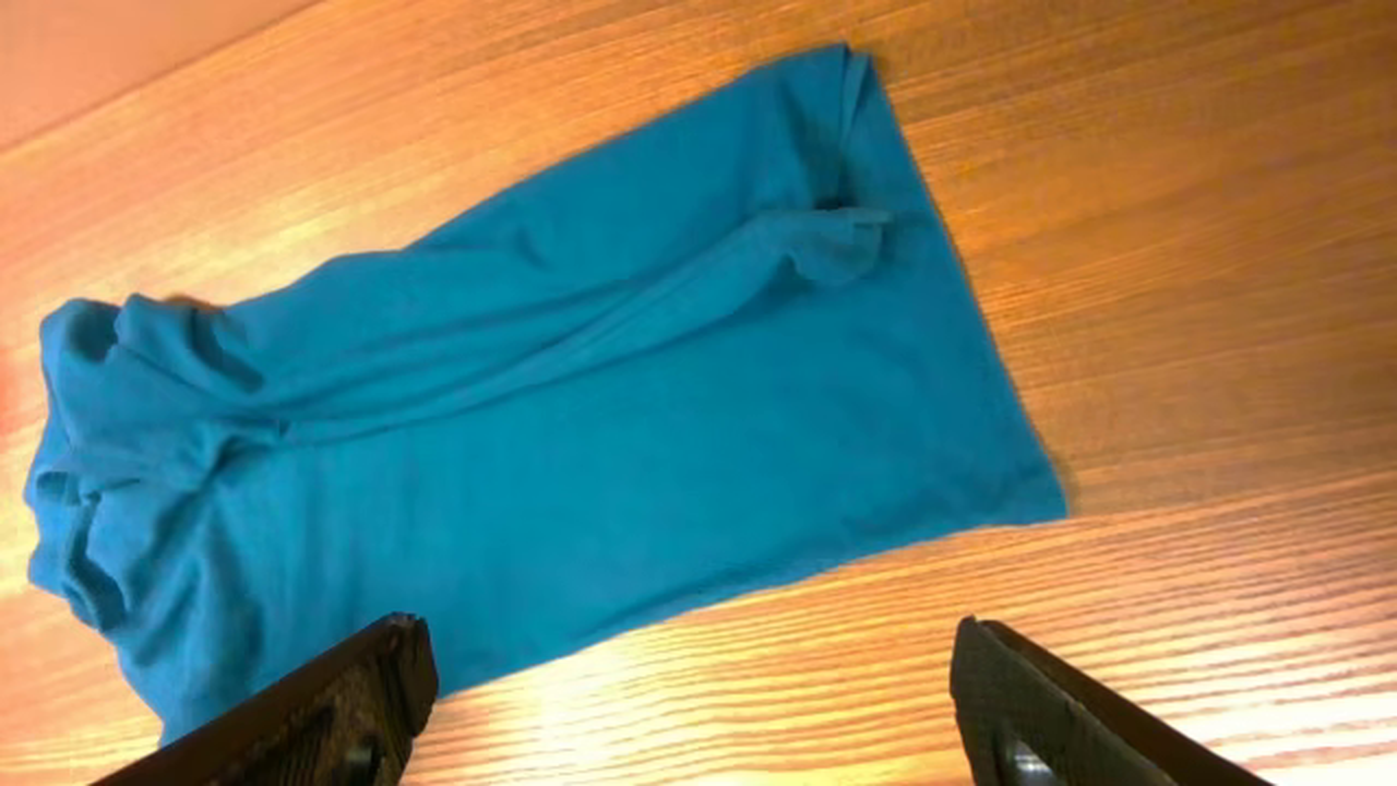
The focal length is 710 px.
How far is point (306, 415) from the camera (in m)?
0.51
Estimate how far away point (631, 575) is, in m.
0.46
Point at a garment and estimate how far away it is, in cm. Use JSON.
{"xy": [575, 418], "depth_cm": 47.3}
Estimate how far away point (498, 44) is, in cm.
50.6
